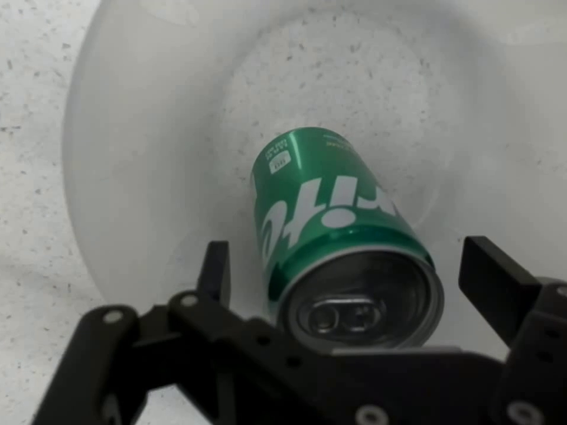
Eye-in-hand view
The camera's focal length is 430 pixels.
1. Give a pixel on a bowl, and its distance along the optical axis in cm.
<136, 136>, 20.4 cm
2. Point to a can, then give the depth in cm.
<316, 200>, 15.0 cm
